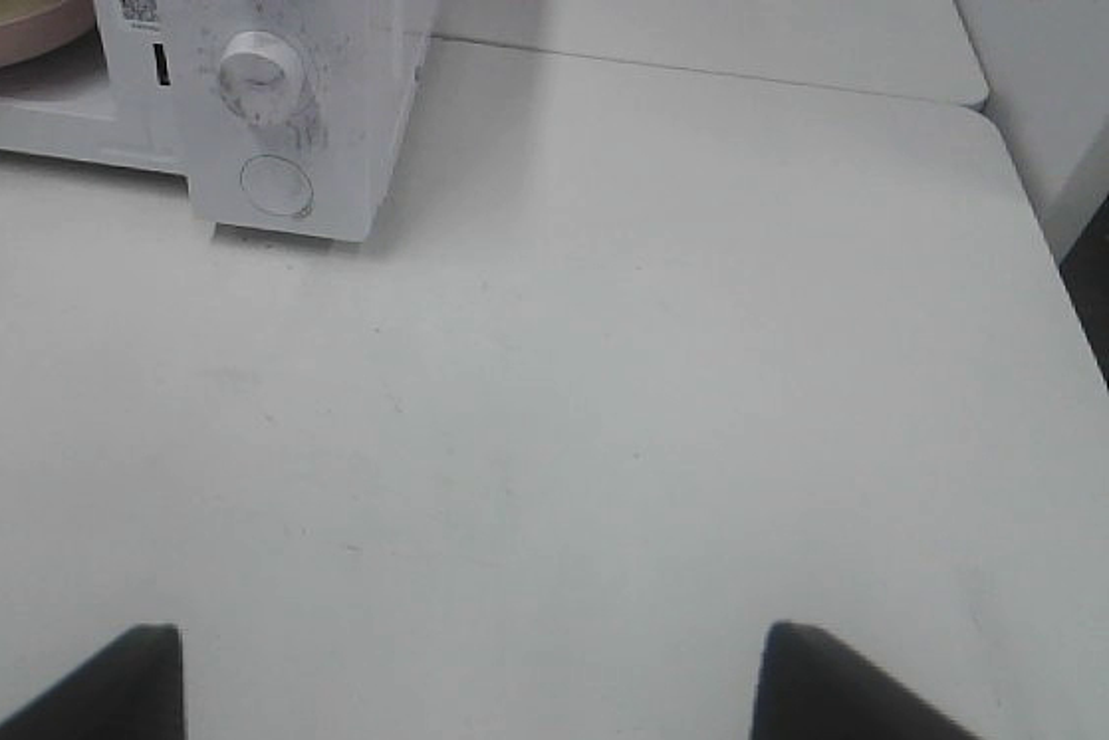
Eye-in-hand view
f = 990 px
how wide would u say the round button near (278, 187) is
A rough figure will do.
I'd put it at 0.04 meters.
How much distance separates the camera from the round button near (278, 187)? A rough figure will do.
Somewhere near 0.50 meters.
